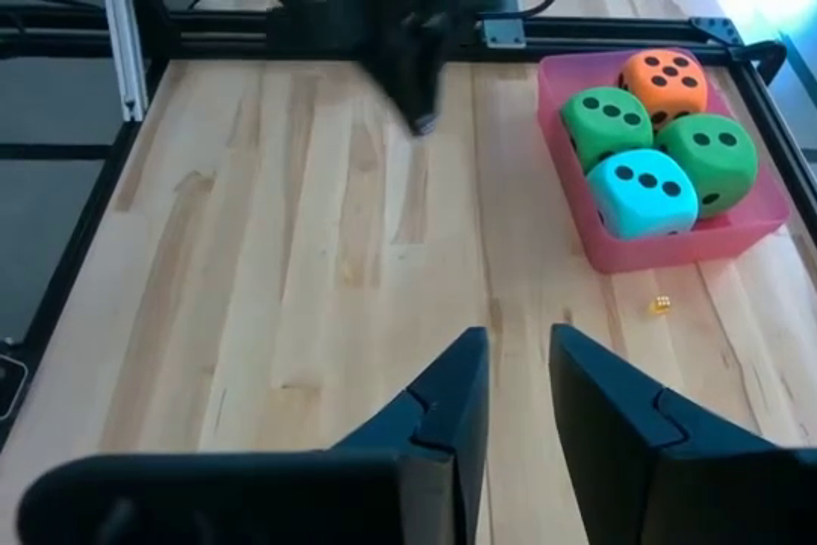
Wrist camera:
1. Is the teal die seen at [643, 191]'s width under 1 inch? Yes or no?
No.
